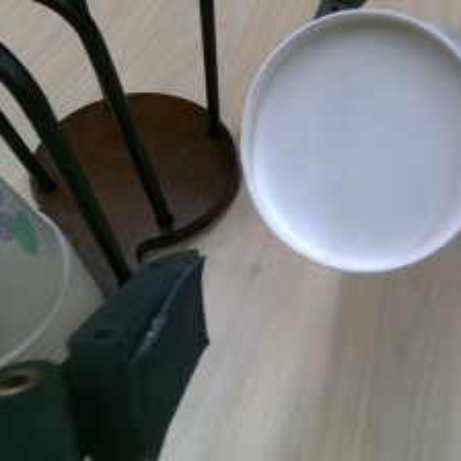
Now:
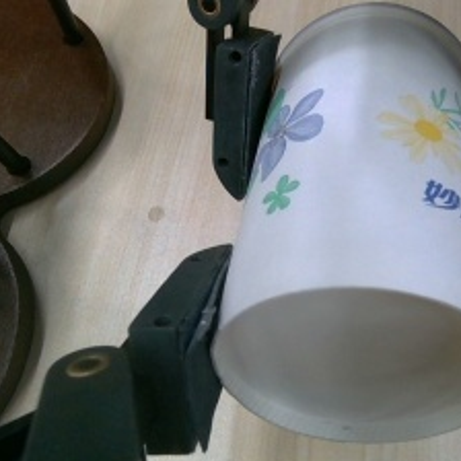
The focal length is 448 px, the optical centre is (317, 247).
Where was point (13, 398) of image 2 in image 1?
hidden
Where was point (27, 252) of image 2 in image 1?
hidden
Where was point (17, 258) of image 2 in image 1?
hidden
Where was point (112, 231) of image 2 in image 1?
[221, 278]
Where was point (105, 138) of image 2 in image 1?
[225, 208]
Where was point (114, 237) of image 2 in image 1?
[222, 282]
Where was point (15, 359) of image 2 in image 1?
hidden
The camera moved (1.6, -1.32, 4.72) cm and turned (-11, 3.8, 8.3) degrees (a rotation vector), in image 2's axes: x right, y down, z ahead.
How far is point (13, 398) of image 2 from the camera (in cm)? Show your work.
In image 1: hidden, so can't triangulate
Estimated depth ≈ 14.6 cm
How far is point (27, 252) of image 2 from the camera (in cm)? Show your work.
In image 1: hidden, so can't triangulate
Estimated depth ≈ 16.5 cm
